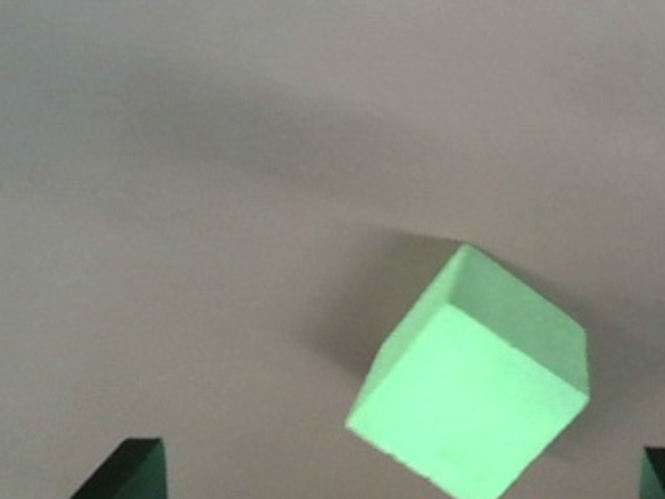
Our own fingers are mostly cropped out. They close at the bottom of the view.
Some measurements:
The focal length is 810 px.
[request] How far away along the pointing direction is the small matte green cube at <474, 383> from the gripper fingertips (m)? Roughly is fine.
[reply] Approx. 0.11 m.
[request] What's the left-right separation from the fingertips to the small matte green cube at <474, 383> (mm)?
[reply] Roughly 17 mm right for the small matte green cube at <474, 383>.
